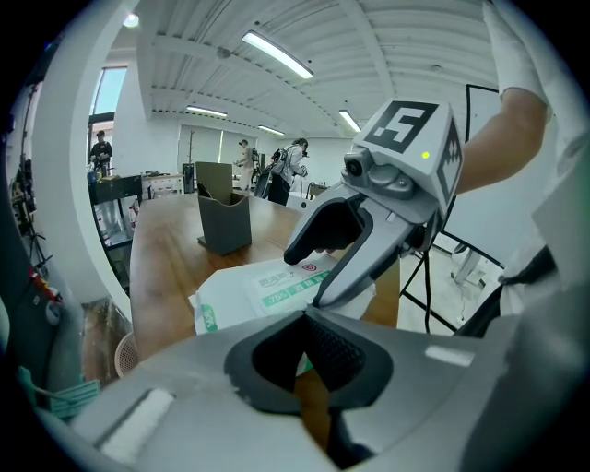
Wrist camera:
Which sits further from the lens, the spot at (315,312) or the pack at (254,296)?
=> the pack at (254,296)
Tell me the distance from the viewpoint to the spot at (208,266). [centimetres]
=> 19.8 centimetres
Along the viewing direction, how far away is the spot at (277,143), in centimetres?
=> 473.8 centimetres
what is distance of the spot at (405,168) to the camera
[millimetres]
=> 92 millimetres
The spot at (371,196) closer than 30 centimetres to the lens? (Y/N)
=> Y
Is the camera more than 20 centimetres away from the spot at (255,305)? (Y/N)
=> N
